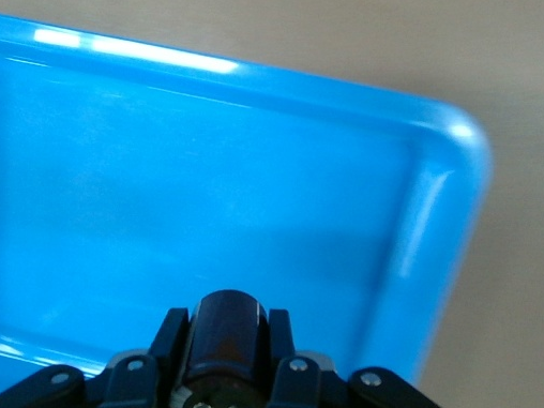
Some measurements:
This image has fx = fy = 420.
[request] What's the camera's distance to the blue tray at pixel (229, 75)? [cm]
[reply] 21.3
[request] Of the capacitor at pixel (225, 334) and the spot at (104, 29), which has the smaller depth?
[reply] capacitor at pixel (225, 334)
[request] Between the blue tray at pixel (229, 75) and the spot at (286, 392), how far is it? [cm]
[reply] 15.9
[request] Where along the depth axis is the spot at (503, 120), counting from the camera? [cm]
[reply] 24.1
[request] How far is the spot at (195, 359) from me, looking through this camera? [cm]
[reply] 12.5
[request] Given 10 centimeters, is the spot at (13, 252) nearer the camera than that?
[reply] No
